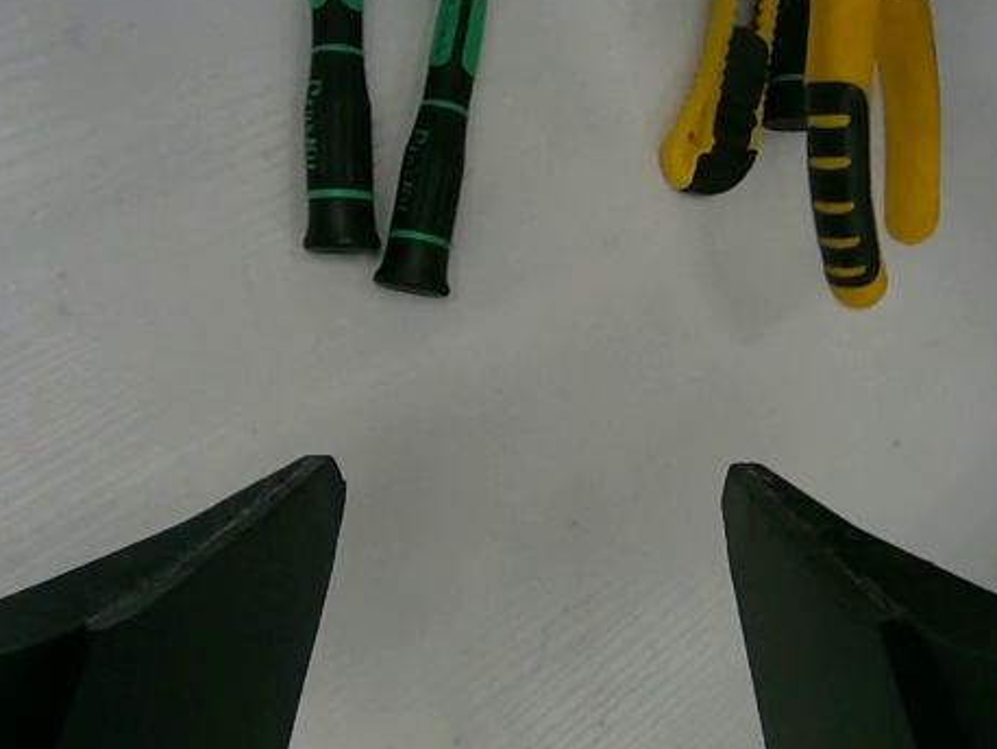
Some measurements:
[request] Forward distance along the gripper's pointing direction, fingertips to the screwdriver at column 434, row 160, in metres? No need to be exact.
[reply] 0.10 m.
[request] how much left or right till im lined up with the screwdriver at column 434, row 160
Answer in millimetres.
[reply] Left 28 mm.
